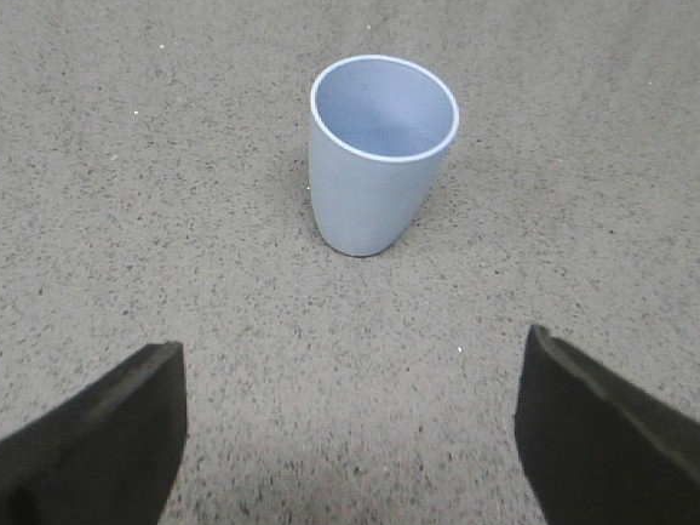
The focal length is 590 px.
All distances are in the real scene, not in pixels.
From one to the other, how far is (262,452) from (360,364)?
7.1 centimetres

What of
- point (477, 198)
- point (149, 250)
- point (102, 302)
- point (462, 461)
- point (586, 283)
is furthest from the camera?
point (477, 198)

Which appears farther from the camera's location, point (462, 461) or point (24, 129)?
point (24, 129)

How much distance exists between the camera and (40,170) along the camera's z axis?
14.98 inches

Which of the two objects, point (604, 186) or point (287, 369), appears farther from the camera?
point (604, 186)

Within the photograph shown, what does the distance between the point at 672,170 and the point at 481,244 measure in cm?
18.4

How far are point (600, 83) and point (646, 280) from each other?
0.660 ft

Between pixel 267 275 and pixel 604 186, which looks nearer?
pixel 267 275

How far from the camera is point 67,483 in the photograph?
0.074 m

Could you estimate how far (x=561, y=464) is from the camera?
3.80 inches

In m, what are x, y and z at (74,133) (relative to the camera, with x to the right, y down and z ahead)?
(-0.185, -0.086, 0.400)

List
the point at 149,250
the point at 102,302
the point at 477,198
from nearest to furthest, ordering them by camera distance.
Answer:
the point at 102,302 → the point at 149,250 → the point at 477,198

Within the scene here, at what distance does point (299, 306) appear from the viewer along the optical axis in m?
0.352

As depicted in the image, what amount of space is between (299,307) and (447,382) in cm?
9.5

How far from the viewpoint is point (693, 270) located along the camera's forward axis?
406 mm

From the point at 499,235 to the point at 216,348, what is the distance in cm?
19.9

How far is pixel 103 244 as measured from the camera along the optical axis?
0.357 m

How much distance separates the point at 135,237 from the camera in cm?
36.3

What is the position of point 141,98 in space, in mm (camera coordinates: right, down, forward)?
(-150, -118, 426)

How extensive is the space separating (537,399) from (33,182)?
0.363 m

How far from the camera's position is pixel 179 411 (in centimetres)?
10.9

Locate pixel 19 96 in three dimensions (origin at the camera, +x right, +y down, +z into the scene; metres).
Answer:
(-0.229, -0.115, 0.412)

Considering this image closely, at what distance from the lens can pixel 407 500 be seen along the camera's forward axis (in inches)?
11.90
